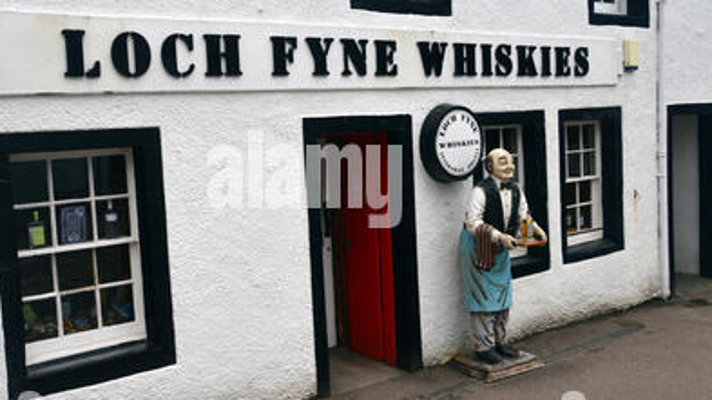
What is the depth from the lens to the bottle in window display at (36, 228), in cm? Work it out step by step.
Edge pixels: (36, 208), (40, 247)
Actual size across the line of sight: about 28.4 cm
Size in pixels = sqrt((40 - 36)^2 + (247 - 208)^2) = 39 px
Focal length: about 690 px
Distance from the camera = focal length * actual size / size in pixels = 690 * 28.4 / 39 = 502.5 cm
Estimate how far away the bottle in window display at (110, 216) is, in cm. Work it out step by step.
Edge pixels: (109, 200), (112, 237)
Actual size across the line of sight: about 29.1 cm
Size in pixels = sqrt((112 - 109)^2 + (237 - 200)^2) = 37 px
Distance from the camera = focal length * actual size / size in pixels = 690 * 29.1 / 37 = 542.7 cm
